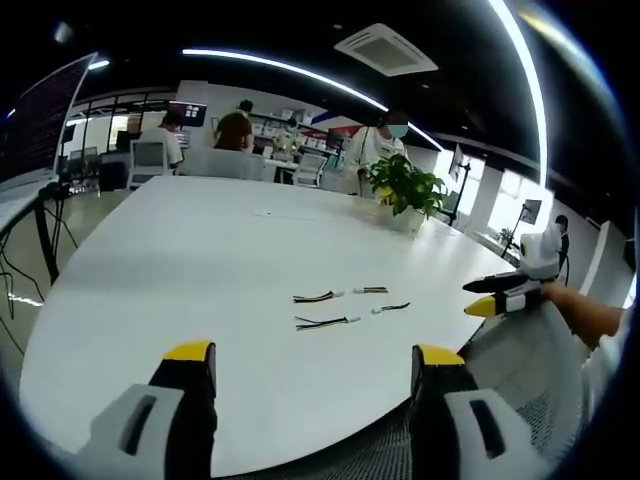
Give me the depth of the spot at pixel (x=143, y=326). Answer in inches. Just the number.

6.9

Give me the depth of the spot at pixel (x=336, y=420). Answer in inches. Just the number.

6.0

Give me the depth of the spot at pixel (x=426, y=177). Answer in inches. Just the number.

29.9

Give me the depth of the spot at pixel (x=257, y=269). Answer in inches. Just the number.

14.2

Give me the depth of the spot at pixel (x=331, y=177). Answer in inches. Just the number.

121.1

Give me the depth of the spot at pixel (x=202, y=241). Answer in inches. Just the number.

15.5

